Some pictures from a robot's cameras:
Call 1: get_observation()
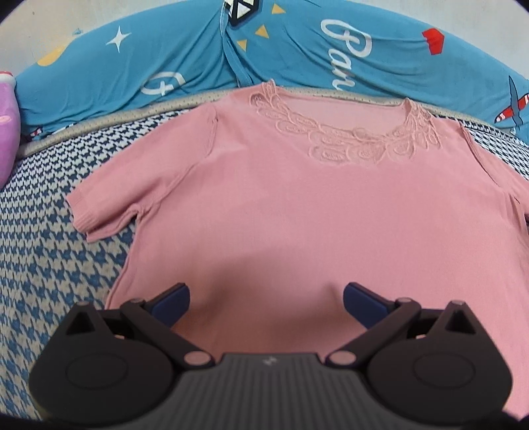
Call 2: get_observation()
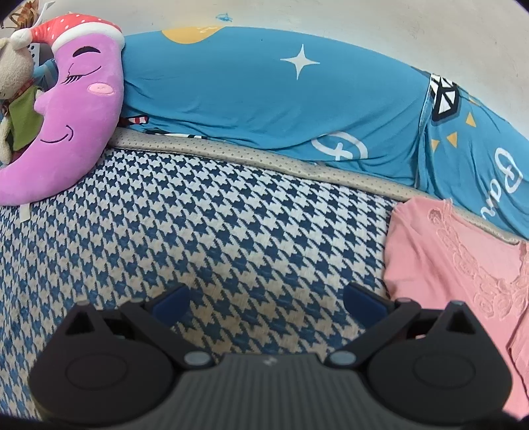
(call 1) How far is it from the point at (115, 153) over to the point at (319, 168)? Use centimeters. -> ~24.5 cm.
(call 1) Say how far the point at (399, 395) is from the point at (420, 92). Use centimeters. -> ~45.5 cm.
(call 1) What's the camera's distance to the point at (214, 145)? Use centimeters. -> ~24.4 cm.
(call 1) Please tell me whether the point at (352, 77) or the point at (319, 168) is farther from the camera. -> The point at (352, 77).
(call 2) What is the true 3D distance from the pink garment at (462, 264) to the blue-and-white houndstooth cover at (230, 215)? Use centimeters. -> ~28.5 cm.
